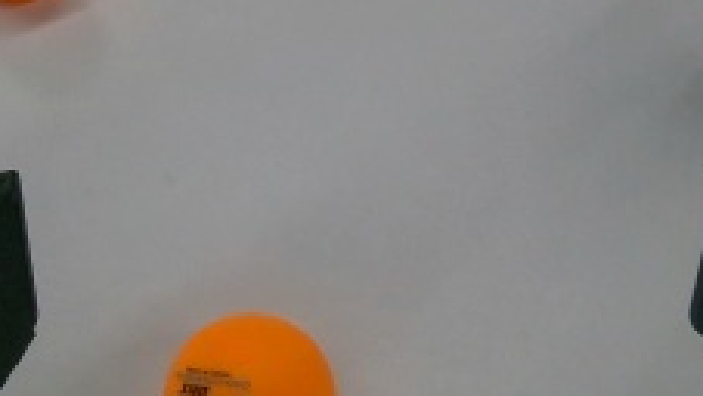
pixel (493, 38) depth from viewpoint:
0.29 metres.
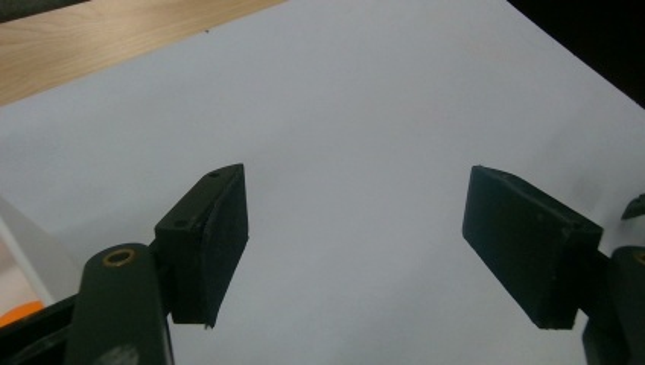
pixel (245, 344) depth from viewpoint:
0.20 metres.
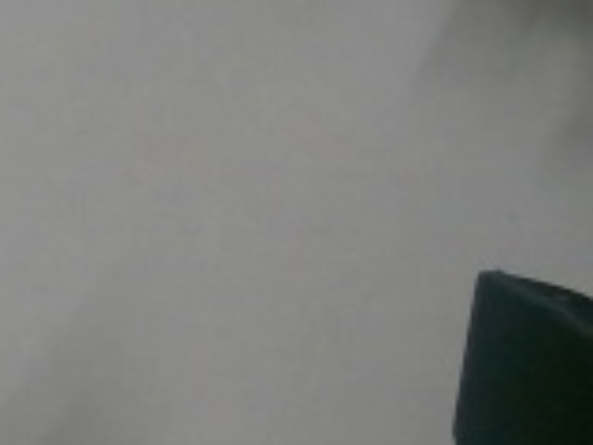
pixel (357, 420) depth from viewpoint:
0.18 metres.
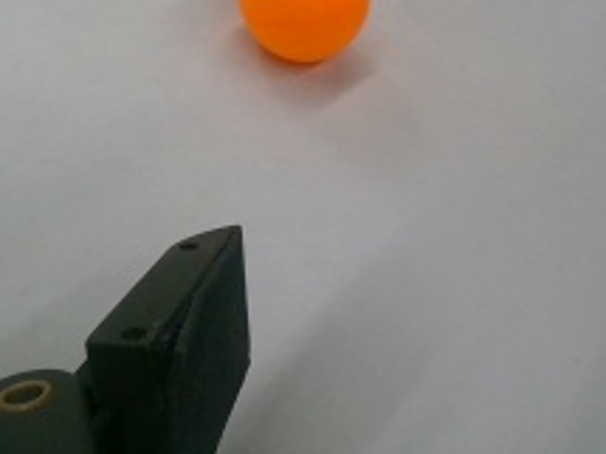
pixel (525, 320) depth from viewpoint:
0.16 metres.
